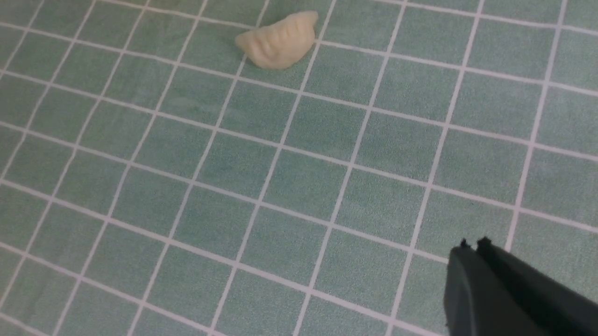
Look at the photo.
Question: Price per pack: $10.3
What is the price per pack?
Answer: The price per pack is $10.3.

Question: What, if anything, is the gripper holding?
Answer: The gripper does not appear to be holding anything.

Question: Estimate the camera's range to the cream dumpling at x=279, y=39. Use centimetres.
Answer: 27.8 cm

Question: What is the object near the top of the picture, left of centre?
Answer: It is a small cream-coloured object shaped like a dumpling.

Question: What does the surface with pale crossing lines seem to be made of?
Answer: Fabric or a cloth-like material

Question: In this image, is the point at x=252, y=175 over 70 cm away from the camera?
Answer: no

